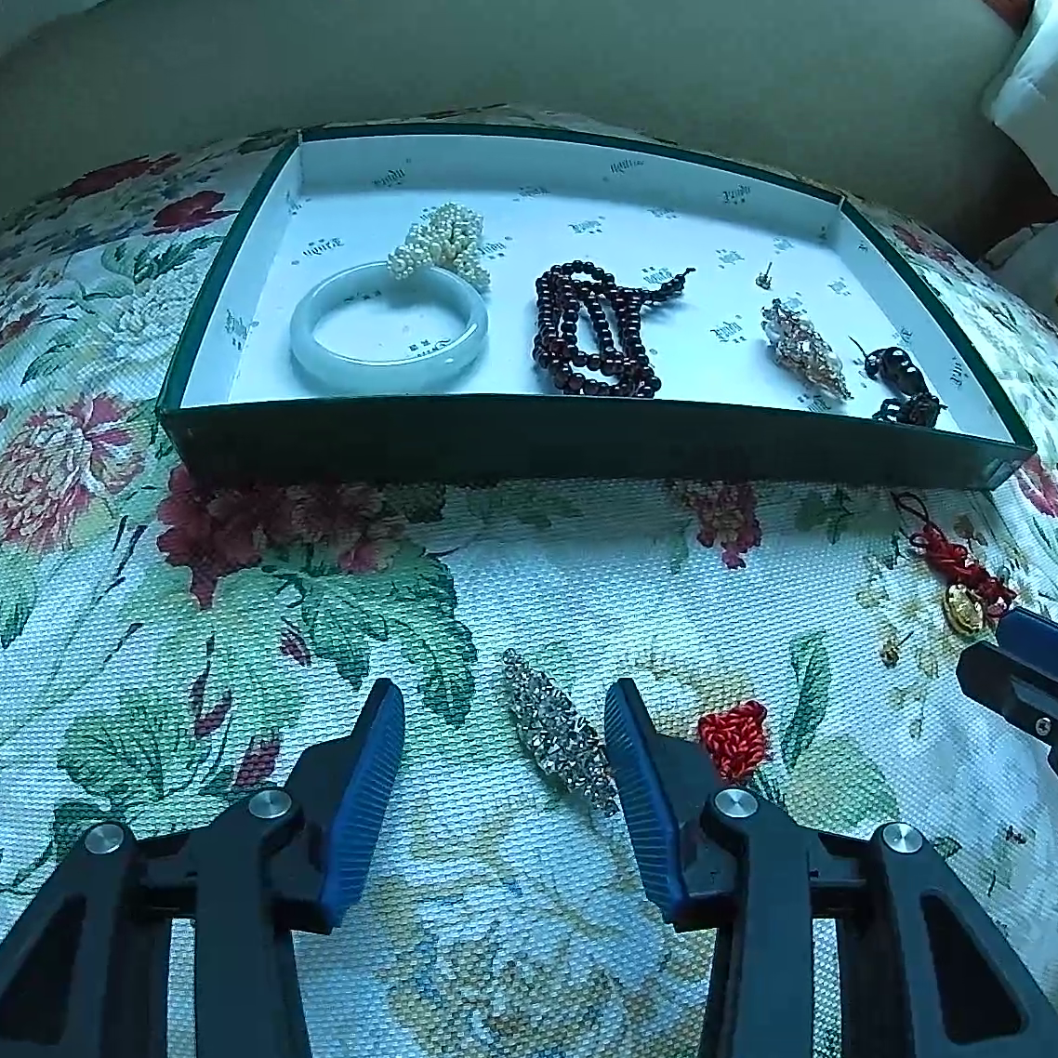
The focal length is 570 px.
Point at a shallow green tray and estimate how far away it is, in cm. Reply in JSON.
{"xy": [507, 438], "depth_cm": 14.7}
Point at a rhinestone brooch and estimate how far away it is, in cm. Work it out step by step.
Pixel: (560, 742)
Edge pixels: (530, 757), (581, 714)
Apparent span = sqrt((581 - 530)^2 + (757 - 714)^2) = 67 px
Actual span ≈ 1.5 cm
Distance = focal length * actual span / apparent span = 570 * 1.5 / 67 = 12.8 cm
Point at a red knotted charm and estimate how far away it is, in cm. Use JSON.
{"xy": [734, 740], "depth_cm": 12.5}
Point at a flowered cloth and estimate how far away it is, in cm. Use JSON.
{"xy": [42, 605], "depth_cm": 12.8}
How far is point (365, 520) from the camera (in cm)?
15.5
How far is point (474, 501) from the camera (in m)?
0.161
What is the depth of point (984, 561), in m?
0.177
